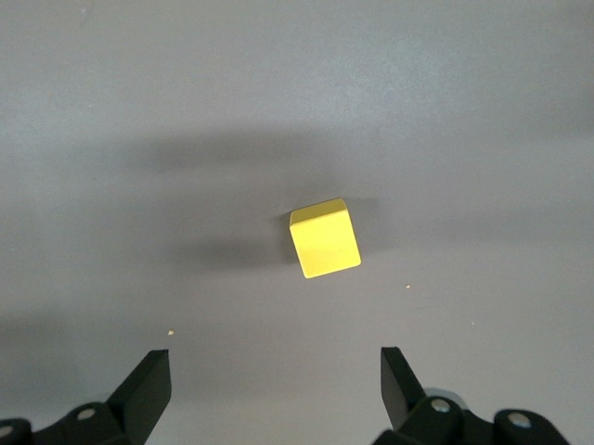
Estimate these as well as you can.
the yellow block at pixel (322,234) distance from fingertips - 13.9 cm
